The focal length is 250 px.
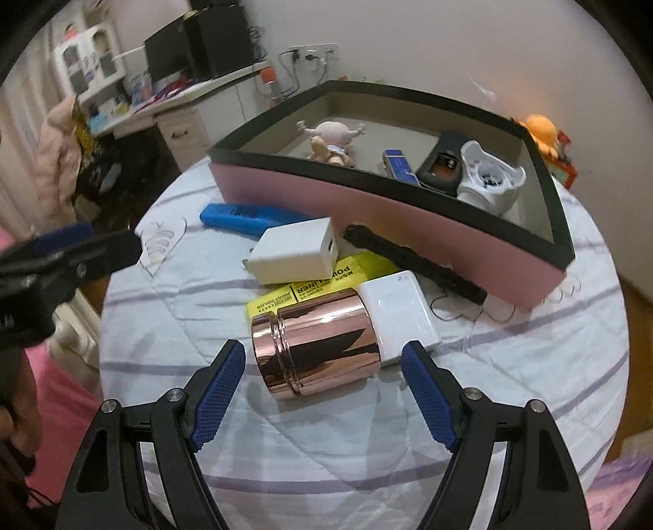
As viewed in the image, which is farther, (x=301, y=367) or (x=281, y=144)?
(x=281, y=144)

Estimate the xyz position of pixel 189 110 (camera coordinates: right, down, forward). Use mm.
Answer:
(-512, -652, 707)

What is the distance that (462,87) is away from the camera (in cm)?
67.6

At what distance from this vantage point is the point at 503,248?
0.115 metres

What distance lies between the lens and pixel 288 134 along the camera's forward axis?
0.259 meters

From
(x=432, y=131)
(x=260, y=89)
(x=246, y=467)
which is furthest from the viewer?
(x=260, y=89)

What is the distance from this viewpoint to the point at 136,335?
0.148 meters

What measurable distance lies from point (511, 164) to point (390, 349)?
0.963 feet

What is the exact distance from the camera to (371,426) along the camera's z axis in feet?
0.361

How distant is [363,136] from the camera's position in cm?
26.4

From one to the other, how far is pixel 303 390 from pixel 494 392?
0.108 meters

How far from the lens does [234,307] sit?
0.512ft

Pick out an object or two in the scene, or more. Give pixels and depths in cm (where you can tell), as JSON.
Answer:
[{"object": "yellow pack", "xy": [323, 287]}, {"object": "rose-gold jar", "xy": [316, 332], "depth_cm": 10.5}, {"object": "black strip", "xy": [412, 265], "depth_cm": 14.4}, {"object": "white block", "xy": [402, 310], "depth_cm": 12.9}, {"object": "pink box", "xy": [408, 212], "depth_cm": 13.5}, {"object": "white charger", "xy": [294, 250], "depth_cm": 14.0}]

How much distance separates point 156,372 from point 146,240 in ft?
0.450

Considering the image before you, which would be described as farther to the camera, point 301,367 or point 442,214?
point 442,214

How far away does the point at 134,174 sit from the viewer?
1132 millimetres

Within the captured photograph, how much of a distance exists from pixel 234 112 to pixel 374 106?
90.7 cm

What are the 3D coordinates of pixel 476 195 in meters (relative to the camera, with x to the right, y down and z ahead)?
(0.114, -0.062, 0.152)
